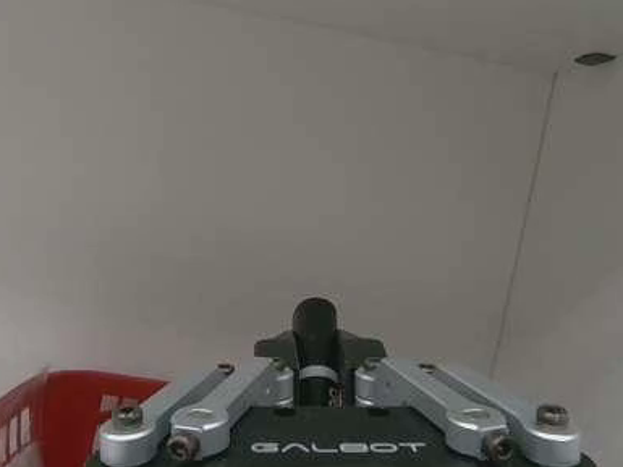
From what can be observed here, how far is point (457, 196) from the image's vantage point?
37.5 cm

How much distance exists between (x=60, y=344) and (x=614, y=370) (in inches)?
11.40

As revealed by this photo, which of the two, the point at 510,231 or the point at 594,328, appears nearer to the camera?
the point at 594,328

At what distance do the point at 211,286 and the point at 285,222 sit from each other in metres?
0.057

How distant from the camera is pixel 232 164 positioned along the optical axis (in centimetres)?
36.1

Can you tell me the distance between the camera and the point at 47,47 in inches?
13.51

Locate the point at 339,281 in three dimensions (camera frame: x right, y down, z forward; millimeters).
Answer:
(16, 28, 374)

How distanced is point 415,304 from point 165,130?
177mm

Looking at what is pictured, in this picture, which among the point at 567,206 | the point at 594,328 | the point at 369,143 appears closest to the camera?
the point at 594,328

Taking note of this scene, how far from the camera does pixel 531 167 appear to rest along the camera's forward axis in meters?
0.375

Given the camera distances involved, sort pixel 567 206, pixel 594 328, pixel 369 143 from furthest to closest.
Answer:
pixel 369 143 → pixel 567 206 → pixel 594 328

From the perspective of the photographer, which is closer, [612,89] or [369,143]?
[612,89]

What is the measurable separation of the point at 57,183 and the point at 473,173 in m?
0.240

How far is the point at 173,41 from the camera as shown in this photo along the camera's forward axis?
350mm

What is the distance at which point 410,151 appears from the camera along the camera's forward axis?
370 millimetres

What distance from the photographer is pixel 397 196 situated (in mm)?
372

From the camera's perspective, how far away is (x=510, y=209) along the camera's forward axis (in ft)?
1.239

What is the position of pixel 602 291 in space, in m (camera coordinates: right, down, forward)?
(0.135, 0.027, 0.301)

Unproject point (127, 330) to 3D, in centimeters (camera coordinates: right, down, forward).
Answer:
(-10.8, 5.7, 36.8)

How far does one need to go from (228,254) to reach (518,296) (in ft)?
0.556

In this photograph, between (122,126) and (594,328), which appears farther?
(122,126)

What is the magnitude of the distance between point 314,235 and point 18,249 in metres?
0.170

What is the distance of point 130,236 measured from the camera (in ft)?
1.185
